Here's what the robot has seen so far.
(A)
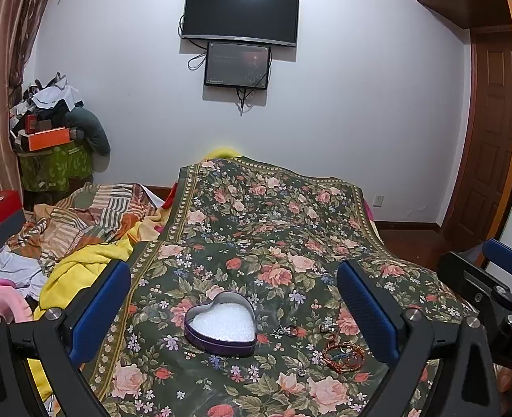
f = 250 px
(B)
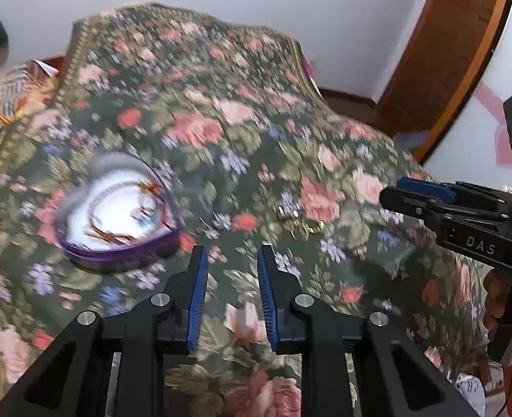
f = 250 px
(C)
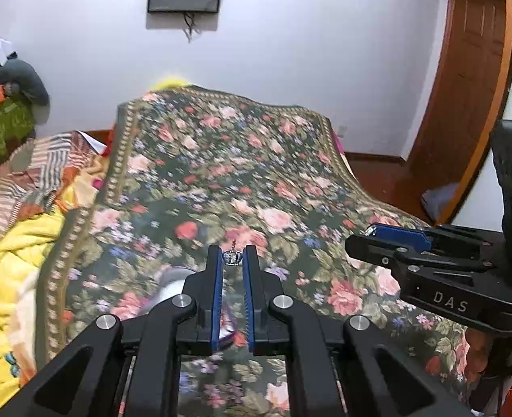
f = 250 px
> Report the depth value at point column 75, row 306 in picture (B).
0.12 m.
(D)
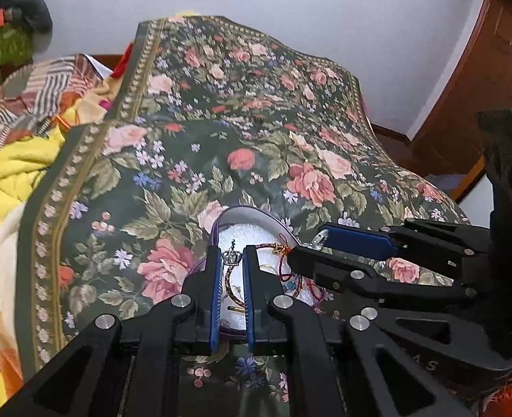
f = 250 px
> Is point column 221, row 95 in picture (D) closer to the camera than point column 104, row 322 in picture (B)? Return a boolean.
False
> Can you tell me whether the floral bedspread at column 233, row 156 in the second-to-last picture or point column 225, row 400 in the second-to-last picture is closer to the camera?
Point column 225, row 400 in the second-to-last picture.
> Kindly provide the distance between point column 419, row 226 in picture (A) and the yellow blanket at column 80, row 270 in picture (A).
2.43 m.
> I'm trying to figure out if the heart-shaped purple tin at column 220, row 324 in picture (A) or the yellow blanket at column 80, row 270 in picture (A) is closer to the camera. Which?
The heart-shaped purple tin.
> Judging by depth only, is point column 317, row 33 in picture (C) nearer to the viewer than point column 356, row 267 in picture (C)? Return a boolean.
False
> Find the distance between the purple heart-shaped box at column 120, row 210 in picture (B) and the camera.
0.16 m.
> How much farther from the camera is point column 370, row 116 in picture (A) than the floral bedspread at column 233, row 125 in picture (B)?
1.25 m.
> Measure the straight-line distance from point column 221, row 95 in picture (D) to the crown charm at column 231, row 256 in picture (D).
0.40 m.
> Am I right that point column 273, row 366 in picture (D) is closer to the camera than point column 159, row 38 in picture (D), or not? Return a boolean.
True
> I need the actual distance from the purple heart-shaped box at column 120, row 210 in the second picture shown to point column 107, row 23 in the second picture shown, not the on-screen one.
0.56 m.
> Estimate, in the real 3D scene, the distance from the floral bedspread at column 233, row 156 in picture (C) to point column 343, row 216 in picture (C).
0.31 m.
